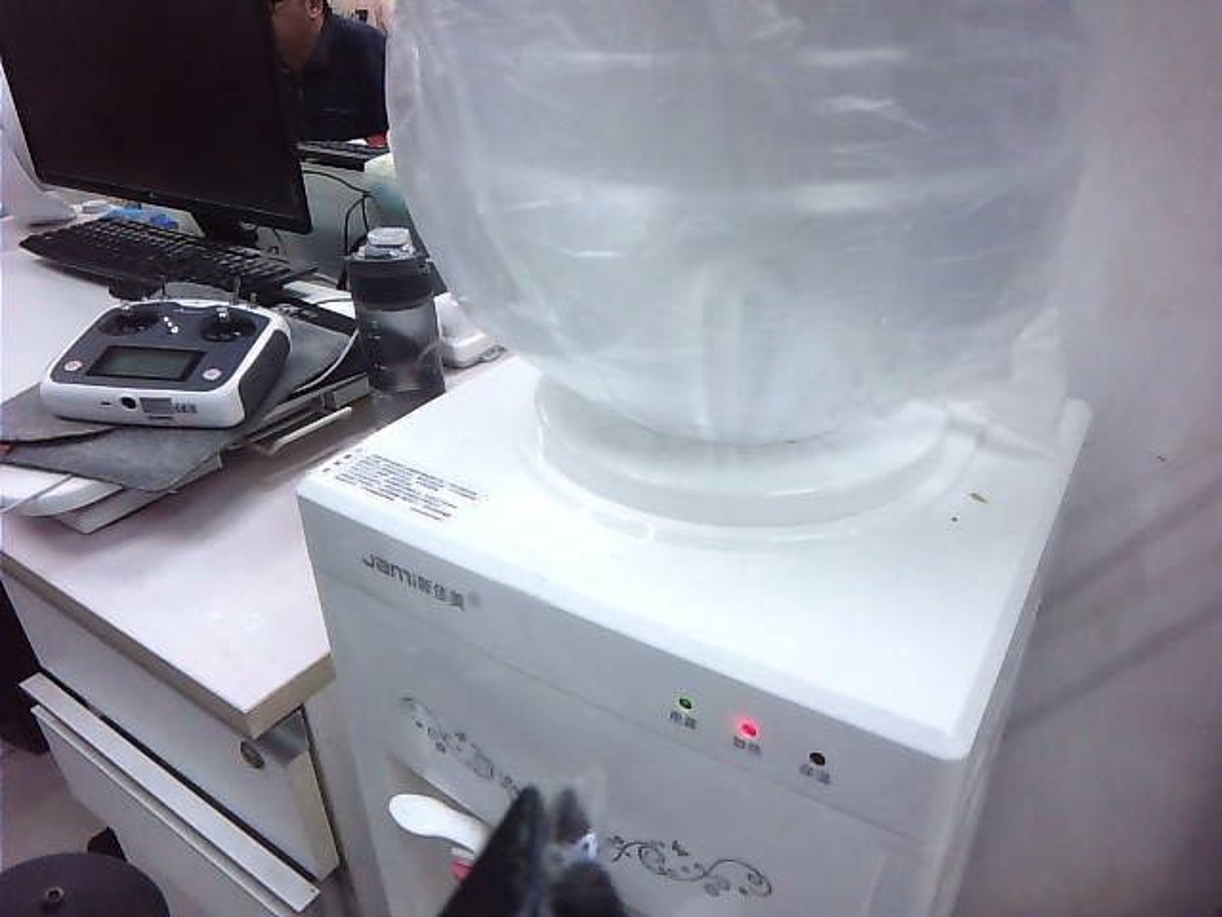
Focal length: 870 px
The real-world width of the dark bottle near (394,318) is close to 0.068 m.
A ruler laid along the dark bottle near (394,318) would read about 0.146 m.
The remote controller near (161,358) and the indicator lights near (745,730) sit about 0.647 m from each other.
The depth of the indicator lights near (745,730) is 0.296 m.
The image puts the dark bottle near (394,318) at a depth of 0.759 m.
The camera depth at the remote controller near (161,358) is 0.742 m.
